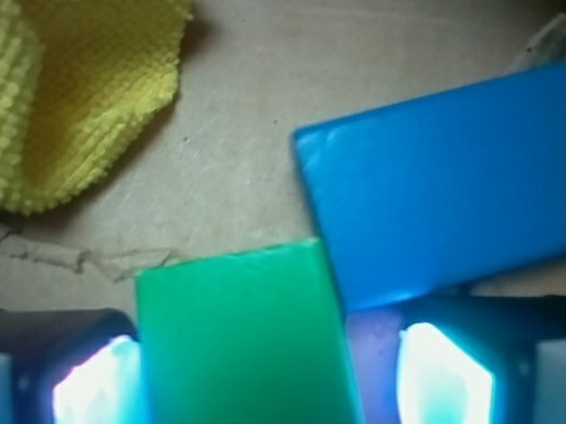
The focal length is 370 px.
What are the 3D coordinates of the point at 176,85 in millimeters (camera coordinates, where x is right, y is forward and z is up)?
(-22, 74, 27)

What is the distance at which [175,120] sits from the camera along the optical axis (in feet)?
0.246

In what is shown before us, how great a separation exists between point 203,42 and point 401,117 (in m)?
0.047

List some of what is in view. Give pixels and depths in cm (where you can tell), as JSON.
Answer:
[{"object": "green block", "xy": [244, 367]}, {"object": "blue slab", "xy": [471, 179]}, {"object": "yellow cloth", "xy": [41, 57], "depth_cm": 5.3}]

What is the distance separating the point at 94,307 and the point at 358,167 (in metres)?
0.054

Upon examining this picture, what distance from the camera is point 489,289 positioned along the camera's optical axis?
0.229 ft

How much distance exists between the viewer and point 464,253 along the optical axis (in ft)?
0.193

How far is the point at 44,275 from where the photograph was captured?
0.215 ft

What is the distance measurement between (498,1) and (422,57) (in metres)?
0.024

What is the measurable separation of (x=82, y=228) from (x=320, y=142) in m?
0.048

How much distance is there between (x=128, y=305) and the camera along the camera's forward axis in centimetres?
6.6

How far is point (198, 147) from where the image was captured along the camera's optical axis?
0.074 metres

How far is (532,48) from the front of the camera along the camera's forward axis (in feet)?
0.261

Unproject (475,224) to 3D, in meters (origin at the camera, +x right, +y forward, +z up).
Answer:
(0.031, 0.059, -0.002)

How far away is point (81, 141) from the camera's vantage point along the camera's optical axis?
0.064 m
